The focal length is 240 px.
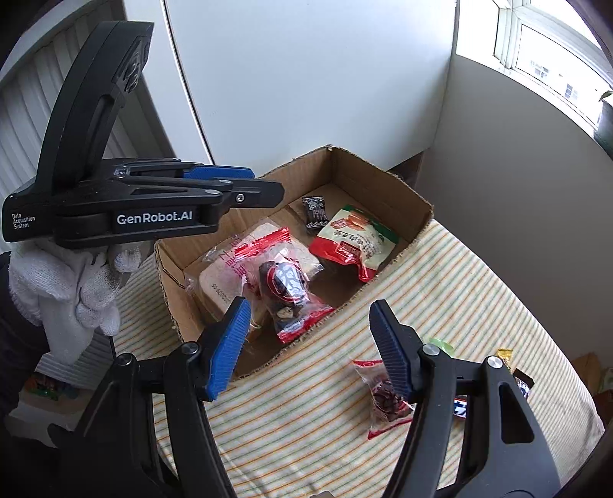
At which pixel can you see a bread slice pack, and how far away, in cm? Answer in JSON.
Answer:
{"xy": [222, 276], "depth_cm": 20.2}

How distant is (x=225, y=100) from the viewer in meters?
0.228

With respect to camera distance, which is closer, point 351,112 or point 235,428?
point 235,428

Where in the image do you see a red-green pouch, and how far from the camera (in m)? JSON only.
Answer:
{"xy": [352, 241], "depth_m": 0.232}

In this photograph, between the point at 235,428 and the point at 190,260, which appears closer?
the point at 235,428

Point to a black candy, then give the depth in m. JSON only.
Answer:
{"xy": [315, 211], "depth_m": 0.284}

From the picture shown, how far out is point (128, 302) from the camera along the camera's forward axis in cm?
24.0

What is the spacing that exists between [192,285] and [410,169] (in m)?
0.741

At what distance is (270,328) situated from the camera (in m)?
0.202

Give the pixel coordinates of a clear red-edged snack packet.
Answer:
(287, 291)

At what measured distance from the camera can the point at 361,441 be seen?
0.147 m

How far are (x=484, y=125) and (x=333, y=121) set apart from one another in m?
0.438

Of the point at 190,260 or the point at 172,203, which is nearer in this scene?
the point at 172,203

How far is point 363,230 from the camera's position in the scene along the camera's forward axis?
248mm

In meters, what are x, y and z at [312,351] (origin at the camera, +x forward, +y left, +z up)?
(0.203, -0.005, -0.102)

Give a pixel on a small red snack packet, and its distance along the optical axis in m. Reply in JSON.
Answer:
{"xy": [387, 398], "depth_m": 0.147}

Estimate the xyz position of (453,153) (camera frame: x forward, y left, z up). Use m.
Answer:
(0.566, -0.432, 0.260)

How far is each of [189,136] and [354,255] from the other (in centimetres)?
22.4

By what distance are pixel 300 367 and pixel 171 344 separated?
14.2 cm

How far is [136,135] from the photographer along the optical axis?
10.70 inches

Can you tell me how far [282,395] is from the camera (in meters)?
0.178

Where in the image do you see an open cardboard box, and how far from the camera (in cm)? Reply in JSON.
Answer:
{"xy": [383, 183], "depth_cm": 26.1}

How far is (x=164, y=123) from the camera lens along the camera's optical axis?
19.4 cm
